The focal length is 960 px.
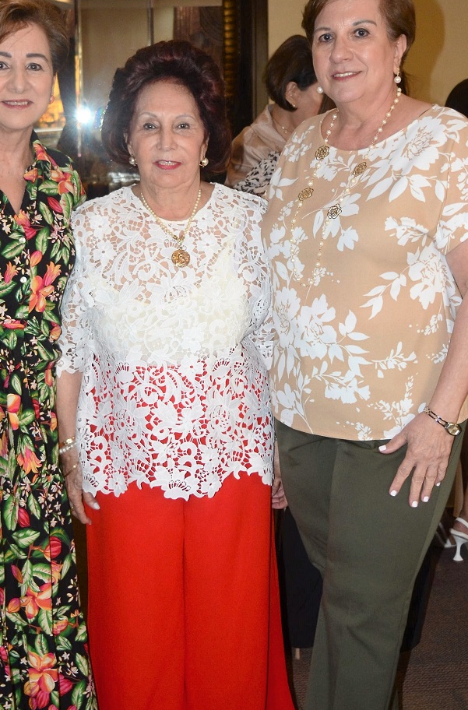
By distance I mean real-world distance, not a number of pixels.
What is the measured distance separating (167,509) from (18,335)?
1.60 feet

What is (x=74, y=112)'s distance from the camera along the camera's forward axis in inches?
264

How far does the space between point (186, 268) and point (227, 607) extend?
0.75 metres

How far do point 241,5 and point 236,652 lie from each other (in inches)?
218

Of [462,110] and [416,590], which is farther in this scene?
[462,110]

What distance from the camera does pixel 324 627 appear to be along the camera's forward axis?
6.36 feet

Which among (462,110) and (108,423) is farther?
(462,110)

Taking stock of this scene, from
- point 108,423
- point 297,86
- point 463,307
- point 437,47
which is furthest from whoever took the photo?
point 437,47

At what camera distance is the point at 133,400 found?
2.01 meters

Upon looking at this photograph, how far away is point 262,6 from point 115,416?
5137 millimetres

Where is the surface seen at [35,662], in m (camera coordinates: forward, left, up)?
(2.07, 0.43, -0.67)

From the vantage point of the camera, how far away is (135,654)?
2116mm

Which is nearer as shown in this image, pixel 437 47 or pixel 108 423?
pixel 108 423

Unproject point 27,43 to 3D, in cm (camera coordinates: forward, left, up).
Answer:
(195, 42, 63)

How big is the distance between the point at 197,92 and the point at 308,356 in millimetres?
637

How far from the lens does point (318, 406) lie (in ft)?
6.12

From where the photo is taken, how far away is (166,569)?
2087mm

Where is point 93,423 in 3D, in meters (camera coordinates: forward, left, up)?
(2.11, 0.31, -0.15)

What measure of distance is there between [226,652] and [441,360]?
84 cm

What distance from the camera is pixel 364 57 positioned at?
5.98ft

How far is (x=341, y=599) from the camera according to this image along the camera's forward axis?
1870 millimetres

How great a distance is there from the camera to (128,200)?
2074mm

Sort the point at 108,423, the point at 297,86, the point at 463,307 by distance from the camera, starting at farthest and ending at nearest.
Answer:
the point at 297,86 → the point at 108,423 → the point at 463,307
